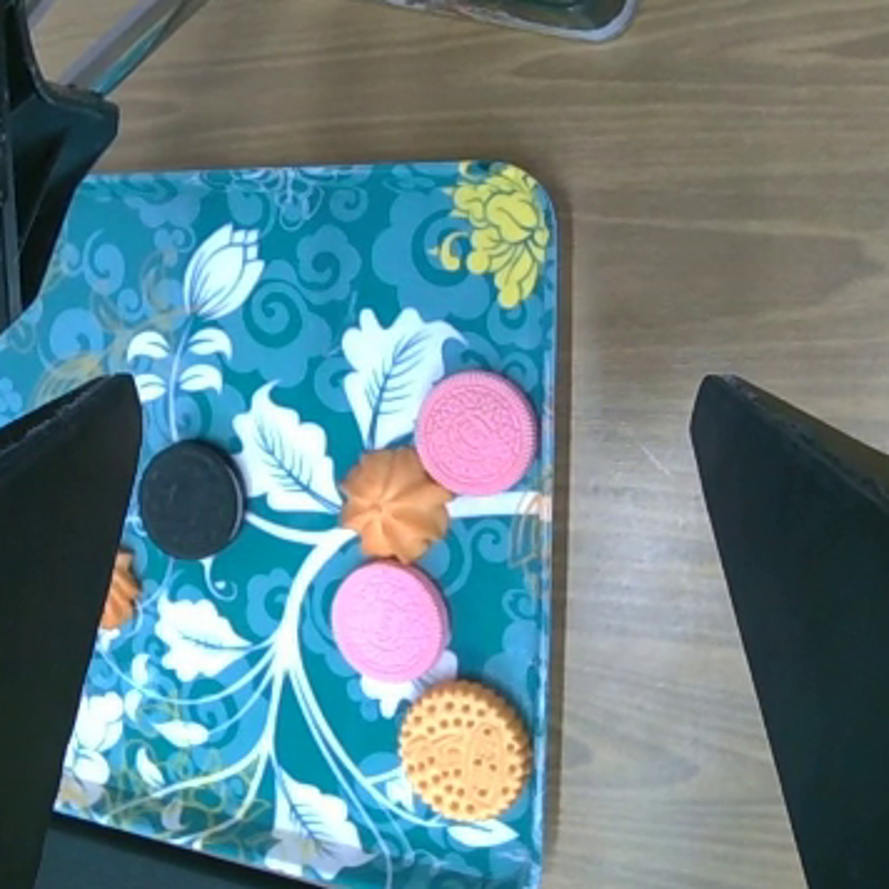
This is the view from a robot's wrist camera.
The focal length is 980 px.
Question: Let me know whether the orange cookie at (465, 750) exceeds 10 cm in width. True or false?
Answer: False

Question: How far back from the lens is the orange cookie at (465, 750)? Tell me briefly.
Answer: 34.3 cm from the camera.

